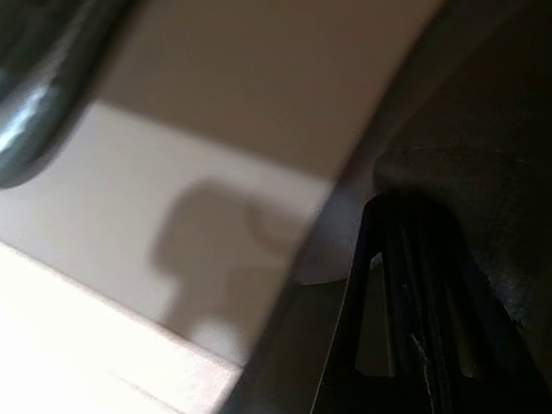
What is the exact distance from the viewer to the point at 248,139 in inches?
7.84

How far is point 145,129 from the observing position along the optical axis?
0.725 feet

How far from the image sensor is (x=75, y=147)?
0.235 metres

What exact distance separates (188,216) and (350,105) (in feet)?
0.231

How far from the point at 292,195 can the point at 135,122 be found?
76 mm

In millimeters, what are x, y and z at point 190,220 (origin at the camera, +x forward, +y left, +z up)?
(202, 30, -5)

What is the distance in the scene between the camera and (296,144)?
0.190 meters

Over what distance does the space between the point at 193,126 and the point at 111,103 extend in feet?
0.137

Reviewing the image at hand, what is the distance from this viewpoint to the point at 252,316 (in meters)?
0.184

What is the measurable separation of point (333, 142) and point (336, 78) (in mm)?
23

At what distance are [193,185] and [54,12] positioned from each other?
0.091 m

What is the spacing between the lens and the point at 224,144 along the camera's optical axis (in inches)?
7.99

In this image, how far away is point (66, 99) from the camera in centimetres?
23.8

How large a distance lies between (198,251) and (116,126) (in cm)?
6.6

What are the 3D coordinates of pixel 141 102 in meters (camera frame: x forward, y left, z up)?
(0.225, 0.051, 0.041)

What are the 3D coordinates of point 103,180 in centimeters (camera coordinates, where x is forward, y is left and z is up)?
(22.5, 6.6, 1.0)

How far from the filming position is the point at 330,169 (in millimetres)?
183

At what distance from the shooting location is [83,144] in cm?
23.4
